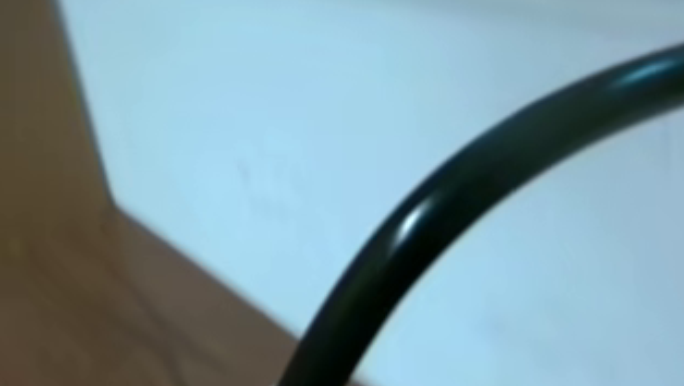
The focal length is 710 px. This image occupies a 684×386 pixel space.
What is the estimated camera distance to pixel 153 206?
84.1cm

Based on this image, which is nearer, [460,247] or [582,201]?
[582,201]

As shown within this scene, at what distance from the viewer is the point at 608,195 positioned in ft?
1.246

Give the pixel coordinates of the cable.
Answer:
[480,171]

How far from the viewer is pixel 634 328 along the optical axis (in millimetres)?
398

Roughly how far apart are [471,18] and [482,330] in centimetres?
20.5

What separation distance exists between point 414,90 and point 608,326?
0.175 m

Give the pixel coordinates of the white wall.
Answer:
[521, 86]

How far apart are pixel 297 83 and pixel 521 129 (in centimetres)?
47.8

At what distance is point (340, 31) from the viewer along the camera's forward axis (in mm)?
484

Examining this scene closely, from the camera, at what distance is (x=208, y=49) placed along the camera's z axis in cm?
61.6

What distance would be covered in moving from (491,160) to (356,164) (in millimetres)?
455

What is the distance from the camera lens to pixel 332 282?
60.9cm

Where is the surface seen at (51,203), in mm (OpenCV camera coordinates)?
(-385, 14, 892)

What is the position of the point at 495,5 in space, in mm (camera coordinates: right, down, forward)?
(79, -99, 392)

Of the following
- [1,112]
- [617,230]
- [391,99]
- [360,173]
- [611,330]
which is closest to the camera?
[617,230]

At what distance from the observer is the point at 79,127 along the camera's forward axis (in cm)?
88.4

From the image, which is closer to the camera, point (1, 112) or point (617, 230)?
point (617, 230)

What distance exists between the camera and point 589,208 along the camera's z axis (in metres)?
0.391
